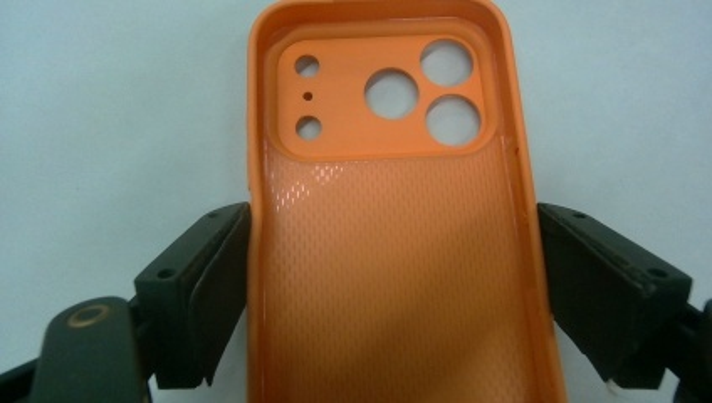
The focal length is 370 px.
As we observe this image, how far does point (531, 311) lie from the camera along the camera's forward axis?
0.086 m

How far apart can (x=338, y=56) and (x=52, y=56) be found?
0.097 m

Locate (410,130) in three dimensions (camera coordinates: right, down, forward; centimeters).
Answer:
(1.4, -1.9, 9.7)

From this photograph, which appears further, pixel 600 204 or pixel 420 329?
pixel 600 204

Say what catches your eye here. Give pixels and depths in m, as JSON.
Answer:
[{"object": "orange phone case", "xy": [395, 252], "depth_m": 0.090}]

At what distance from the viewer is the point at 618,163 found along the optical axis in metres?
0.112

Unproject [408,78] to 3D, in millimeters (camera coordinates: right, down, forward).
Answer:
(15, -35, 102)

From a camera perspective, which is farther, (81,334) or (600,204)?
(600,204)

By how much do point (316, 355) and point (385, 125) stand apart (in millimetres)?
60

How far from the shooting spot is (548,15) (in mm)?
123

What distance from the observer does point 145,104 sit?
116 mm

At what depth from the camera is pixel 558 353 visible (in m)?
0.082

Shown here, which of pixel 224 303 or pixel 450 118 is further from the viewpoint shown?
pixel 450 118

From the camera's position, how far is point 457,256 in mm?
90

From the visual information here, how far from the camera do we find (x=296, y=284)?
8.8 cm

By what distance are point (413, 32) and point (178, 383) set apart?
0.100 m

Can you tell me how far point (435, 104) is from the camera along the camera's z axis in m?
0.100

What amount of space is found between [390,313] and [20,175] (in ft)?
0.389
